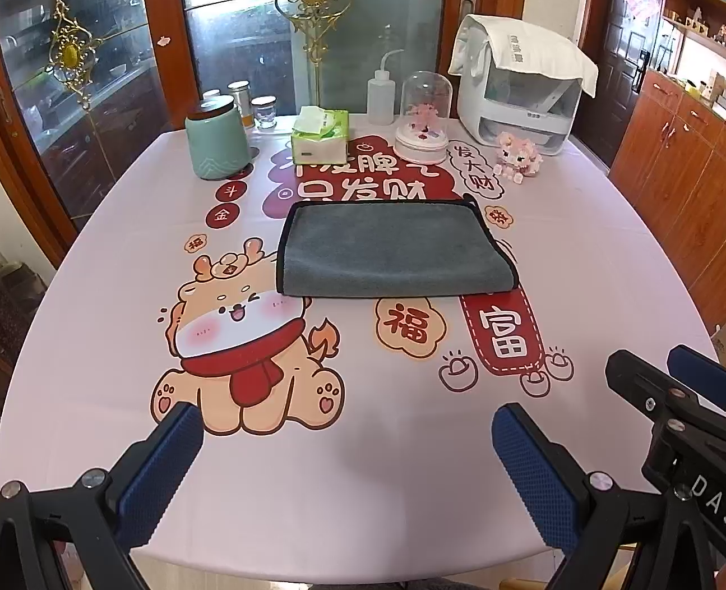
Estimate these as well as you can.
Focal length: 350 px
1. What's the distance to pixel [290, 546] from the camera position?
23.6 centimeters
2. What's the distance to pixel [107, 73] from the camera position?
127.7 centimeters
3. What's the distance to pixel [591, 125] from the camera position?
243.5 centimeters
